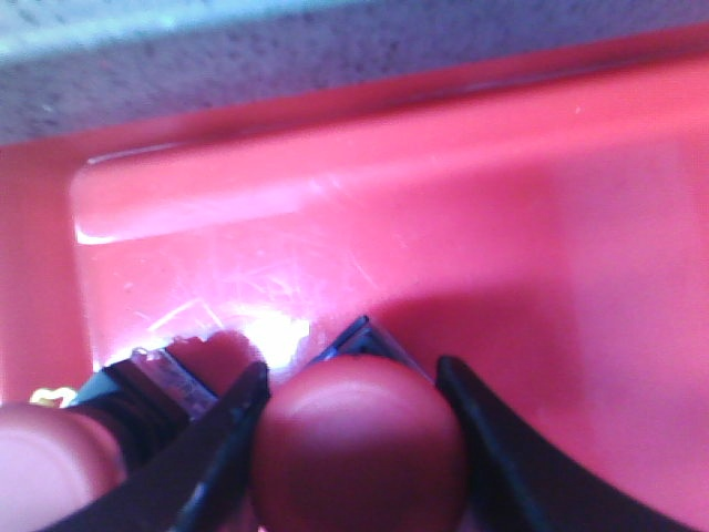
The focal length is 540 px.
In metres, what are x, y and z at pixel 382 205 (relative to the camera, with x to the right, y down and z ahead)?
(0.011, -0.016, 0.181)

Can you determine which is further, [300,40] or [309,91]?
[309,91]

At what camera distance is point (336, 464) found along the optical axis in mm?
86

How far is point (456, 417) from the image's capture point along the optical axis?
0.305ft

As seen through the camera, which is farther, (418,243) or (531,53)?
(418,243)

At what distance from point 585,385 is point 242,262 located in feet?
0.385

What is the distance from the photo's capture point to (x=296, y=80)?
0.120 meters

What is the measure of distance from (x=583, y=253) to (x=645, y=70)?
2.51 inches

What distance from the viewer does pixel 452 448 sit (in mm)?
87

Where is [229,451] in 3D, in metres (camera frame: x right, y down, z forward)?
(-0.017, 0.029, 0.079)

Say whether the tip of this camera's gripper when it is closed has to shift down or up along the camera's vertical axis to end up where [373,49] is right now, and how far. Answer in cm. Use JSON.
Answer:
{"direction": "up", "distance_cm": 7.3}

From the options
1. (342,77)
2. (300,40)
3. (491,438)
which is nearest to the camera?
(491,438)

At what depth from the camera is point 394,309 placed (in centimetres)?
17.8

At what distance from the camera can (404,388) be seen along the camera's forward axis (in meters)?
0.089

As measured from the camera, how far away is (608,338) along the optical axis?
0.576ft

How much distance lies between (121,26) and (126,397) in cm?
8.9

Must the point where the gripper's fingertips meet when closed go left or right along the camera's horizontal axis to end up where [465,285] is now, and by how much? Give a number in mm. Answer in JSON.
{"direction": "right", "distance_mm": 35}

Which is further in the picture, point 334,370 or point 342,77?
point 342,77

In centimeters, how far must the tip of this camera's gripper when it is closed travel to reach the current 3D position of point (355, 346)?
4.5

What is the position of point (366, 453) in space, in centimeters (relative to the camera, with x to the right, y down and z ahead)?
(0.2, 3.1, 8.6)

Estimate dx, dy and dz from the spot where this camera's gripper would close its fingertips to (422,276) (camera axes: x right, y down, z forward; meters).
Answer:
(0.021, -0.024, 0.062)

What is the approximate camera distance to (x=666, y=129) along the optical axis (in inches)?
7.09

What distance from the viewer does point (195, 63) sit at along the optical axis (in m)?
0.104

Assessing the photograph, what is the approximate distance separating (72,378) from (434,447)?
13.1cm

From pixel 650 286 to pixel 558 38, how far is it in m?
0.094

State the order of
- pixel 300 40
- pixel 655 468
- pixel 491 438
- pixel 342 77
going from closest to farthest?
pixel 491 438, pixel 300 40, pixel 342 77, pixel 655 468

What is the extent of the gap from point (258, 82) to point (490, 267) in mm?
98
